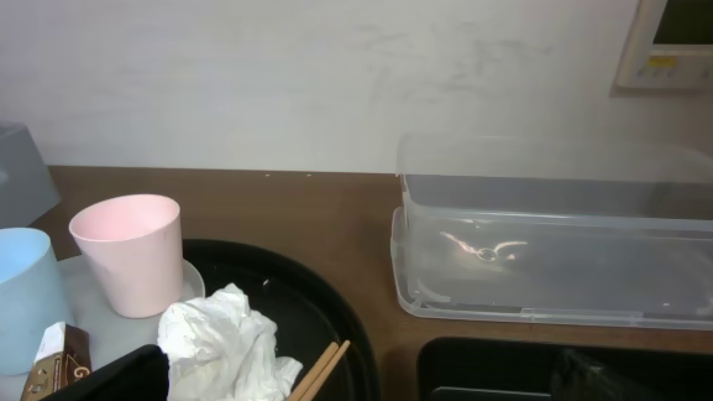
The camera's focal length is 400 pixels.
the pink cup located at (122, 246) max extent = 10.0 cm
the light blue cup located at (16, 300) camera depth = 25.2 cm
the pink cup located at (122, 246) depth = 28.4 cm
